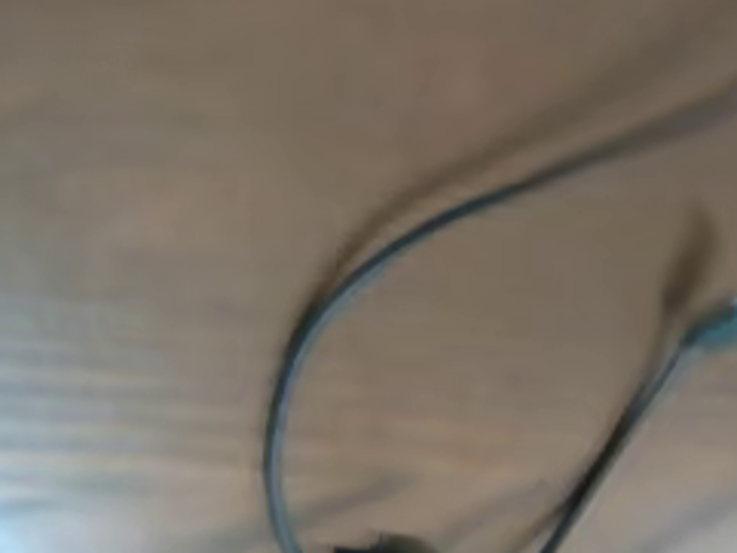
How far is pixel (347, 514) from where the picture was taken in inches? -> 12.9 inches
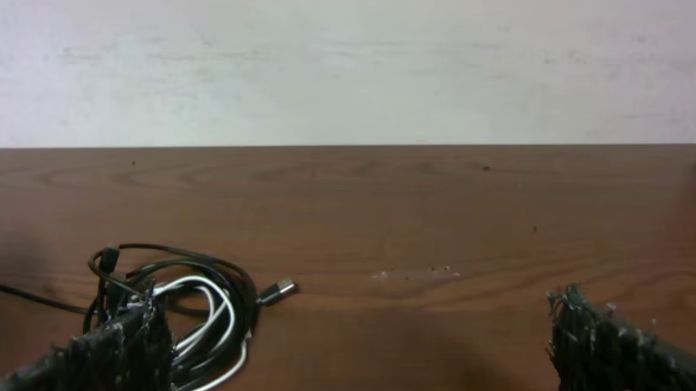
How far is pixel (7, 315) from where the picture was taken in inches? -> 13.0 inches
